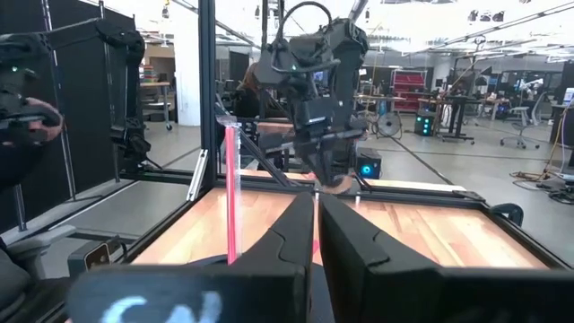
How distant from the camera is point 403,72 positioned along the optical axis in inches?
186.55

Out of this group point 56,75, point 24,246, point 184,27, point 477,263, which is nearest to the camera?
point 477,263

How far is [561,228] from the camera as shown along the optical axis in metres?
2.550

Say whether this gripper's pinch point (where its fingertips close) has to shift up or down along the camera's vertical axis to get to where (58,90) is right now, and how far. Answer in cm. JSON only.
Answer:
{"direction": "up", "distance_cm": 58.9}

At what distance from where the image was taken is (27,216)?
85.91 inches

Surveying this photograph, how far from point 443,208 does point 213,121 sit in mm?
660

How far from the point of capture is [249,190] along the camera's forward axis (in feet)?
2.809

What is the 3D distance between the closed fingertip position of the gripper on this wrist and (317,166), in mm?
365

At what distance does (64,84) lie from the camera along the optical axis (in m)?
2.367

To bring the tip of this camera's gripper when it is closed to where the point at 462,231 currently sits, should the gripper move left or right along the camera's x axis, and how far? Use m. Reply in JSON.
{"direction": "right", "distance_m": 0.381}

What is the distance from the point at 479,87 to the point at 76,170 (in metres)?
5.677

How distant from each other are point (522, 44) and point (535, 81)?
0.611 meters

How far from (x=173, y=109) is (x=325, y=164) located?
501.1 centimetres

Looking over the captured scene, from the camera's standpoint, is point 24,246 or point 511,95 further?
point 511,95

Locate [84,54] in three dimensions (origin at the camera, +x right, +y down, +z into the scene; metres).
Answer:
(-1.780, -0.939, 2.537)

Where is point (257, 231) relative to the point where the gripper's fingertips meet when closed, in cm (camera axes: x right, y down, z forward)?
(-7.1, 13.5, 51.3)

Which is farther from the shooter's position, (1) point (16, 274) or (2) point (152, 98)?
(2) point (152, 98)

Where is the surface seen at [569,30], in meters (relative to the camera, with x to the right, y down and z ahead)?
(4.224, -1.927, 4.294)

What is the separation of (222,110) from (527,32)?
220.69 inches

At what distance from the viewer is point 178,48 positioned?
463.6cm

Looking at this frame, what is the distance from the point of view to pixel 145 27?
4.550m

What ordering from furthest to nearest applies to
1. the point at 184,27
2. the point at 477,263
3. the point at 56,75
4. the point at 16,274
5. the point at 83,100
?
the point at 184,27, the point at 83,100, the point at 56,75, the point at 16,274, the point at 477,263

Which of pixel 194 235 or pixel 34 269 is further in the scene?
pixel 34 269

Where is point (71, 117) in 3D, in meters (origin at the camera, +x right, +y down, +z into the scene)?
(-1.849, -0.373, 2.470)

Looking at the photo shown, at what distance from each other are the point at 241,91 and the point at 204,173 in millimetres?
1579

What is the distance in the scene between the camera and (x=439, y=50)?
15.205 feet

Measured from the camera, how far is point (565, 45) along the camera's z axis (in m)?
4.365
